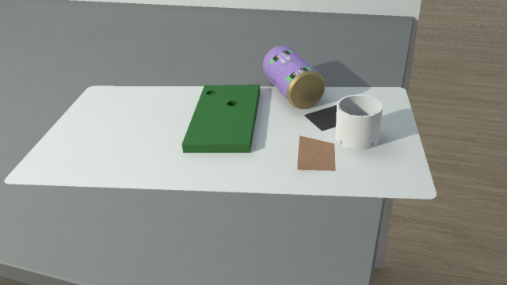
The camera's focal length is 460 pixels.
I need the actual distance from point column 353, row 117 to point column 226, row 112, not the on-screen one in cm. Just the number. 20.8
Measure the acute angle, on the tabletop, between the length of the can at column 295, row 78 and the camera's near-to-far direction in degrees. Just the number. 16
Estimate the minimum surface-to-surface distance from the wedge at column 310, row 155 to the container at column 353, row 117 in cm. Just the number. 0.5
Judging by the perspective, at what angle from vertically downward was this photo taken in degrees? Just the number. 56
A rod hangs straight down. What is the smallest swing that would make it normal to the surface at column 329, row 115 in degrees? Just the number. 0
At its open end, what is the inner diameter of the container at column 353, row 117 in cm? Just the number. 5.7
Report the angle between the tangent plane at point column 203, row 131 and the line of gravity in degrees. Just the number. 90
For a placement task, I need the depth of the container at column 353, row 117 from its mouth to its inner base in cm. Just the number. 4.6
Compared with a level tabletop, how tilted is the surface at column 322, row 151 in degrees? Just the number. 14
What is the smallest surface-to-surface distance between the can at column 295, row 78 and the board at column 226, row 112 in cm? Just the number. 1.9
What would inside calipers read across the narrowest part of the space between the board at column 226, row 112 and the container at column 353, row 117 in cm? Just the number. 12.2
